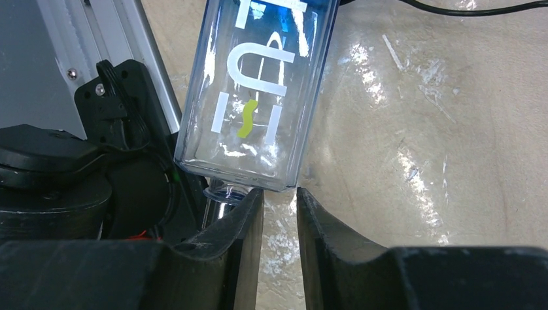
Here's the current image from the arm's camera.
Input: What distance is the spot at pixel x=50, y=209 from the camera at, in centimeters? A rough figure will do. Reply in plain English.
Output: The spot at pixel x=50, y=209 has a depth from the camera of 10 centimeters.
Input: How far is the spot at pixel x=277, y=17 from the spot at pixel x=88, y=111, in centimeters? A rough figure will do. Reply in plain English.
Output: The spot at pixel x=88, y=111 lies at a distance from the spot at pixel x=277, y=17 of about 19 centimeters.
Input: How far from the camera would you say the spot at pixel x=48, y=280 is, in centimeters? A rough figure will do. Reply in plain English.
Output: The spot at pixel x=48, y=280 lies at roughly 3 centimeters from the camera.
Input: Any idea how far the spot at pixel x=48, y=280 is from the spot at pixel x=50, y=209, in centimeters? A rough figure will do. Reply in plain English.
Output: Measured point to point, the spot at pixel x=48, y=280 and the spot at pixel x=50, y=209 are 9 centimeters apart.
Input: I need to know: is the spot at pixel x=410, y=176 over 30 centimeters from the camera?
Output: nope
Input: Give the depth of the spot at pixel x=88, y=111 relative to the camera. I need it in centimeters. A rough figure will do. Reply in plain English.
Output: From the viewpoint of this photo, the spot at pixel x=88, y=111 is 24 centimeters away.
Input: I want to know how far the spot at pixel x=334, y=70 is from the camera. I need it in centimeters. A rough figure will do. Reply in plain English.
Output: From the lens, the spot at pixel x=334, y=70 is about 20 centimeters away.
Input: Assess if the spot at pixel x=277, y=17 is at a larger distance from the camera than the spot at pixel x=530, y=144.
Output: nope
